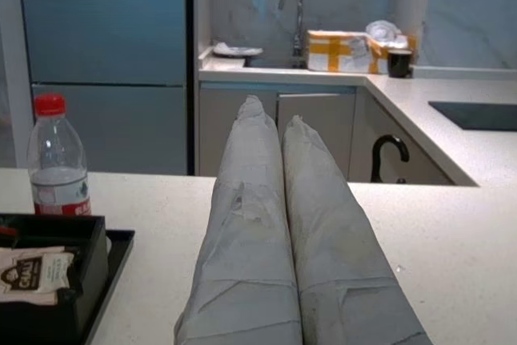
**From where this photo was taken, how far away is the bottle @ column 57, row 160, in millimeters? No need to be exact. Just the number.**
562

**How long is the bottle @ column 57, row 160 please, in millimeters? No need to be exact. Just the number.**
132

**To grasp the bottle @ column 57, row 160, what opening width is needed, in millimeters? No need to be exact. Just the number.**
59

